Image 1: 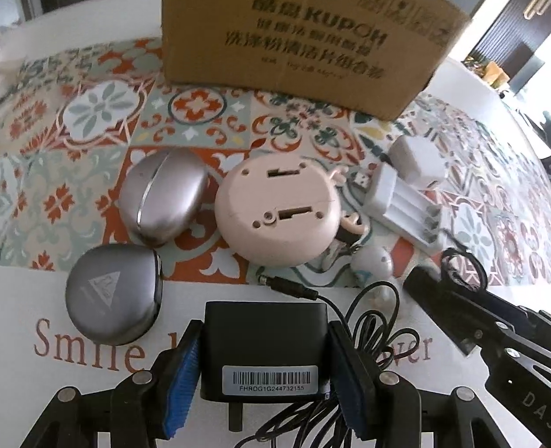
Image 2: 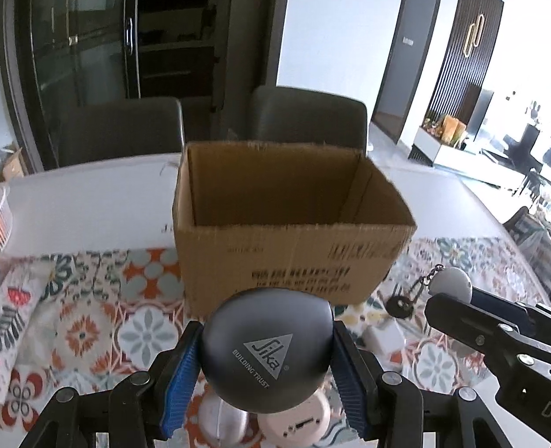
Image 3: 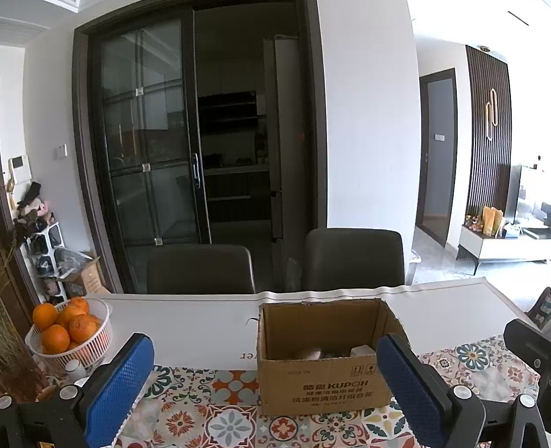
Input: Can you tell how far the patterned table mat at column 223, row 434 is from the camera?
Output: The depth at the patterned table mat at column 223, row 434 is 345 millimetres.
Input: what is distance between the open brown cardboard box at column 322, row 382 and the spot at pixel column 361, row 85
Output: The estimated distance from the spot at pixel column 361, row 85 to the open brown cardboard box at column 322, row 382 is 1477 millimetres.
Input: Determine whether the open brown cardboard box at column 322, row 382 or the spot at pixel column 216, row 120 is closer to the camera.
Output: Out of the open brown cardboard box at column 322, row 382 and the spot at pixel column 216, row 120, closest to the camera is the open brown cardboard box at column 322, row 382.
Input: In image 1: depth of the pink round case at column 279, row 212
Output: The pink round case at column 279, row 212 appears at a camera distance of 141 millimetres.
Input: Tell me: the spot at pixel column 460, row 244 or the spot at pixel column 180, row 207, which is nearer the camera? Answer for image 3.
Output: For the spot at pixel column 460, row 244 versus the spot at pixel column 180, row 207, closer to the camera is the spot at pixel column 180, row 207.
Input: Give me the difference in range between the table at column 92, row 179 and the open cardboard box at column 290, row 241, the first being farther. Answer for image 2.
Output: Along the optical axis, the table at column 92, row 179 is offset behind the open cardboard box at column 290, row 241 by 257 millimetres.
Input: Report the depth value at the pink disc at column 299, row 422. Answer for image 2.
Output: The pink disc at column 299, row 422 appears at a camera distance of 200 millimetres.
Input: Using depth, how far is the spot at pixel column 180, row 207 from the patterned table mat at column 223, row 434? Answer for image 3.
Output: Straight-line distance, the spot at pixel column 180, row 207 to the patterned table mat at column 223, row 434: 1488 millimetres.
